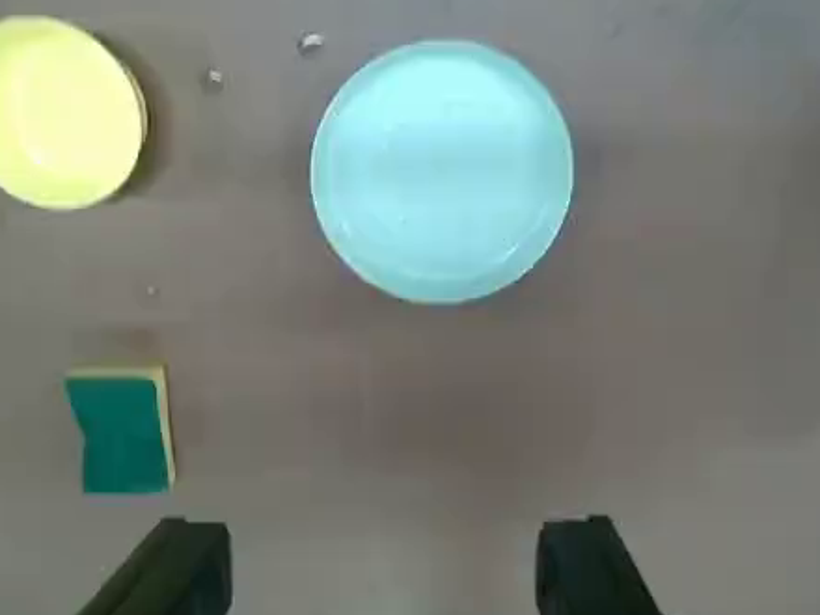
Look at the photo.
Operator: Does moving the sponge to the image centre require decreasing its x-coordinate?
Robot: no
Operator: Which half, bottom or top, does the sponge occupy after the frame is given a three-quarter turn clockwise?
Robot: bottom
